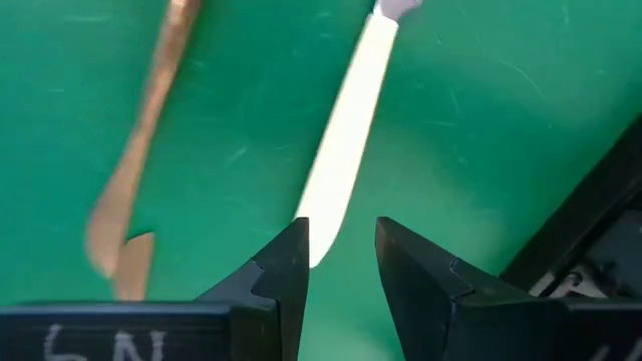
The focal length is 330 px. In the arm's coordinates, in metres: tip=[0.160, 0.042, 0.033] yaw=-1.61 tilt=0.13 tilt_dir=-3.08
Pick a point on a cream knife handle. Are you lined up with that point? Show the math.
Cream knife handle: pixel (345, 150)
Going straight down, the gripper lands at: (345, 191)
Gap right in the picture ≈ 0.000 m
Gap up in the picture ≈ 0.016 m
Picture right, in the arm's axes = (cos(yaw), sin(yaw)) = (cos(-1.61), sin(-1.61)) = (-0.039, -0.999)
Picture up, in the arm's axes = (-sin(yaw), cos(yaw)) = (0.999, -0.039)
Move = gap right × picture right + gap up × picture up = 0.000 × (-0.039, -0.999) + 0.016 × (0.999, -0.039) = (0.016, -0.001) m
Target = tip + move = (0.160, 0.042) + (0.016, -0.001) = (0.176, 0.041) m
Length of the move = √(0.016² + (-0.001)²) = 0.016 m
Lined up (within 0.02 m)? 0.016 < 0.02, so yes
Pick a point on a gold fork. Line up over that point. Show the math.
Gold fork: pixel (130, 191)
Going straight down, the gripper lands at: (345, 191)
Gap right in the picture ≈ -0.092 m
Gap up in the picture ≈ -0.002 m
Picture right, in the arm's axes = (cos(yaw), sin(yaw)) = (cos(-1.61), sin(-1.61)) = (-0.039, -0.999)
Picture up, in the arm's axes = (-sin(yaw), cos(yaw)) = (0.999, -0.039)
Move = gap right × picture right + gap up × picture up = -0.092 × (-0.039, -0.999) + (-0.002) × (0.999, -0.039) = (0.002, 0.092) m
Target = tip + move = (0.160, 0.042) + (0.002, 0.092) = (0.162, 0.134) m
Length of the move = √(0.002² + 0.092²) = 0.092 m
Lined up already (within 0.02 m)? 0.092 ≥ 0.02, so no
